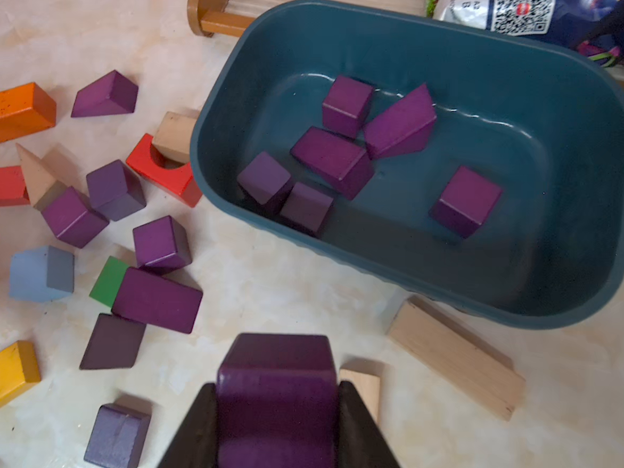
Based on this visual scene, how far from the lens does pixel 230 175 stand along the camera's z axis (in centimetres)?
26.9

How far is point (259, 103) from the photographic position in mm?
288

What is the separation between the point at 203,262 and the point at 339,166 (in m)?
0.12

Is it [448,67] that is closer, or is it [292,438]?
[292,438]

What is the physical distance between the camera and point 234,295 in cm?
26.0

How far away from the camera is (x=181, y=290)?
0.25 metres

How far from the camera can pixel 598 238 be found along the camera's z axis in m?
0.21

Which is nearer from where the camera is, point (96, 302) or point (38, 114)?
point (96, 302)

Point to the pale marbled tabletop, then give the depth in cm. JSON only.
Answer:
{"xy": [589, 445], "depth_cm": 23.1}

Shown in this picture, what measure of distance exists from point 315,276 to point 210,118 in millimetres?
126

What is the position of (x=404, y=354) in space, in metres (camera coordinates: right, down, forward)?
(0.058, 0.071, 0.247)

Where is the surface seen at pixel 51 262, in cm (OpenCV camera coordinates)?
(-19.1, 2.0, 24.4)

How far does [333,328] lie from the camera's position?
25.2 centimetres

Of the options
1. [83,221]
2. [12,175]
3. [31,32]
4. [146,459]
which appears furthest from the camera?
[31,32]

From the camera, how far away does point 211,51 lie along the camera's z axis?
32.4 cm

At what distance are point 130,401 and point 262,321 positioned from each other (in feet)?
0.34

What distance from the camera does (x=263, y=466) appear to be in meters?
0.08

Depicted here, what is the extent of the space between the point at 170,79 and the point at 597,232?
33.5cm
